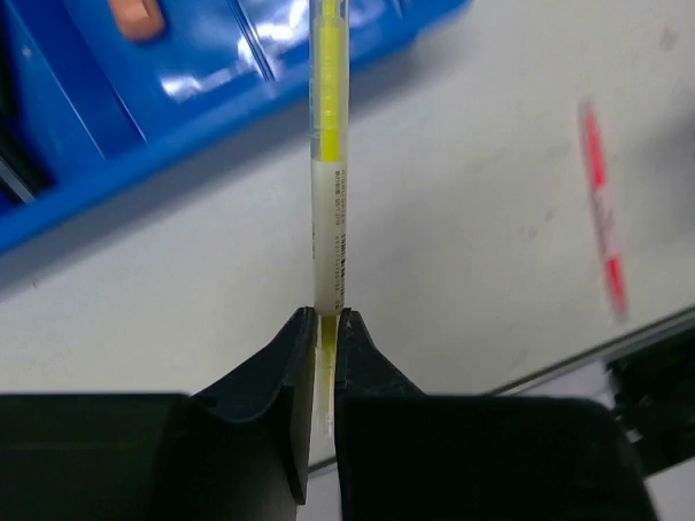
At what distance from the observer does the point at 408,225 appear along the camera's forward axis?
0.937 feet

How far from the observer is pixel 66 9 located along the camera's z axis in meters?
0.236

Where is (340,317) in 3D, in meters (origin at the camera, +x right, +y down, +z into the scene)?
(-0.002, 0.017, 0.133)

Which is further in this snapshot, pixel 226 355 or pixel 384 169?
pixel 226 355

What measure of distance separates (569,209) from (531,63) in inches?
3.66

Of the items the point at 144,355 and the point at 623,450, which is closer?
the point at 623,450

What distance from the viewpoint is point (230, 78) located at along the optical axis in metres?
0.250

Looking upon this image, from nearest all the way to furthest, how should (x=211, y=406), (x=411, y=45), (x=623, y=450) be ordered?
(x=623, y=450), (x=211, y=406), (x=411, y=45)

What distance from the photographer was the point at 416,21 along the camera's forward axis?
0.581 ft

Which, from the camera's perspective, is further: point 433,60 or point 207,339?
point 207,339

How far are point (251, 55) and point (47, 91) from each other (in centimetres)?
11.4

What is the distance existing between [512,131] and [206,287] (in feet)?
0.701

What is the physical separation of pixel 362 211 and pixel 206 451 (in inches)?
9.61

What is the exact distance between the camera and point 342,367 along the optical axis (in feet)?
0.305

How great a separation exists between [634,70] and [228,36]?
237 mm

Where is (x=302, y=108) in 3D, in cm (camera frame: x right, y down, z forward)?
(-2.6, -8.8, 26.2)

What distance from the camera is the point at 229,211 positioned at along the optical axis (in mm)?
276

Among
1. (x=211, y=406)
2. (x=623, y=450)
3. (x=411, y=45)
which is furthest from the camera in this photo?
(x=411, y=45)

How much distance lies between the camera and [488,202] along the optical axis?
285 mm

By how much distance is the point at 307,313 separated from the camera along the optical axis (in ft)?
0.448

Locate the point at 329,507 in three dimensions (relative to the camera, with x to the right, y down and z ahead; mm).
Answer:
(-14, 190, 341)

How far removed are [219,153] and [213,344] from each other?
125 mm

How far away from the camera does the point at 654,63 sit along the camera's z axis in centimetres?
26.8
